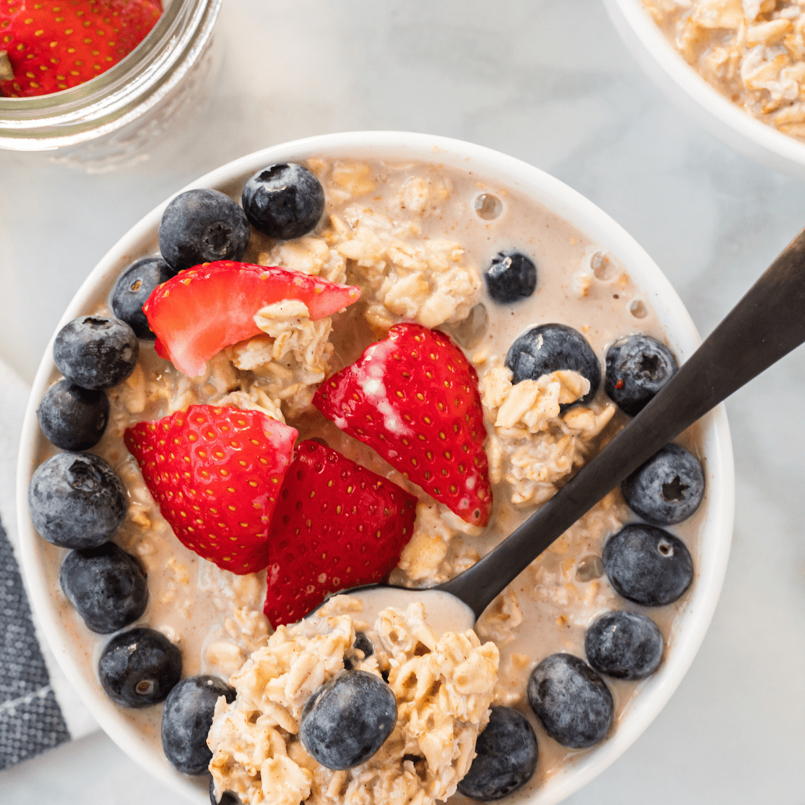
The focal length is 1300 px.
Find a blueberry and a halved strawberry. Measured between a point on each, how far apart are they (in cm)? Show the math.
Blueberry: at (347, 719), depth ≈ 20.4 cm
Halved strawberry: at (229, 306), depth ≈ 22.3 cm
Gap in the image plane ≈ 7.0 cm
Depth gap = 22.3 - 20.4 = 1.9 cm
Straight-line distance = sqrt(gap in the image plane^2 + depth gap^2) = sqrt(7.0^2 + 1.9^2) = 7.3 cm
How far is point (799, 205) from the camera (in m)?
0.279
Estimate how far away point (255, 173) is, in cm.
24.0
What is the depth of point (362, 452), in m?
0.246
